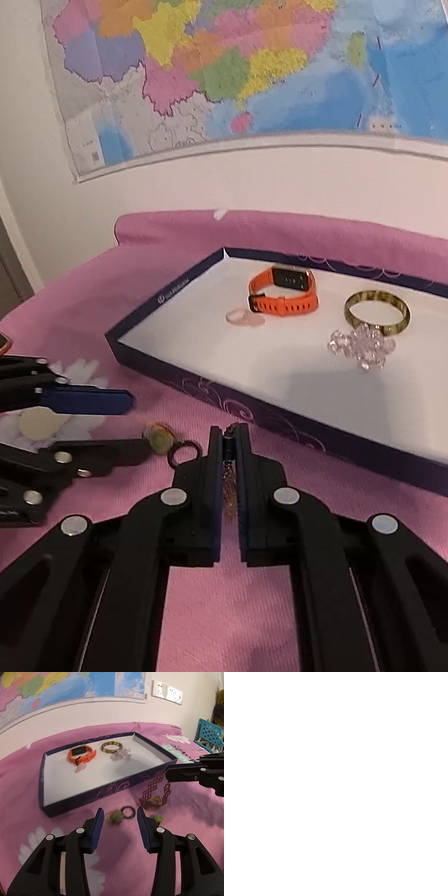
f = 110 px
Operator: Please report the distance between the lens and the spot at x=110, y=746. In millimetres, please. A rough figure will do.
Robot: 304
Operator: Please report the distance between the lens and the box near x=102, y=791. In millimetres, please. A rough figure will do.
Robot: 163
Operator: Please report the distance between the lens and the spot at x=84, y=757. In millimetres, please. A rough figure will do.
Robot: 234
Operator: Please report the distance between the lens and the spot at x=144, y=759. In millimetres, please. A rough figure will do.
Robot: 262
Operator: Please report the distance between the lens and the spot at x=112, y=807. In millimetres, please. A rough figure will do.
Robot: 166
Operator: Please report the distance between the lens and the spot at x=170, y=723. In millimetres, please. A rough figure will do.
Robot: 468
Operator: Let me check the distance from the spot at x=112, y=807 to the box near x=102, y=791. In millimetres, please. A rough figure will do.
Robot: 30
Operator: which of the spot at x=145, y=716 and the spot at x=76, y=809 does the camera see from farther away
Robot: spot at x=145, y=716
